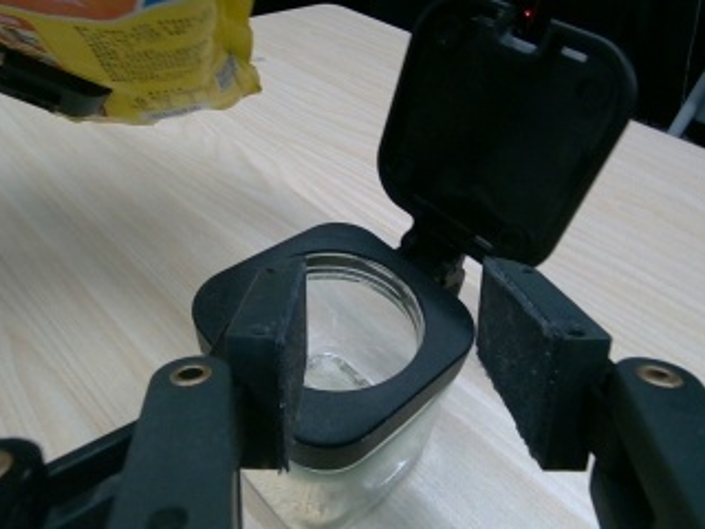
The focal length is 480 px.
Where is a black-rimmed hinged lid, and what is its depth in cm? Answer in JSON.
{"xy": [512, 106], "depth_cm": 14.2}
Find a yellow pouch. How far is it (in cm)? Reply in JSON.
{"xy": [161, 49], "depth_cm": 18.3}
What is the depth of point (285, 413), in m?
0.076
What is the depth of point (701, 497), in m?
0.048
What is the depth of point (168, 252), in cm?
28.1
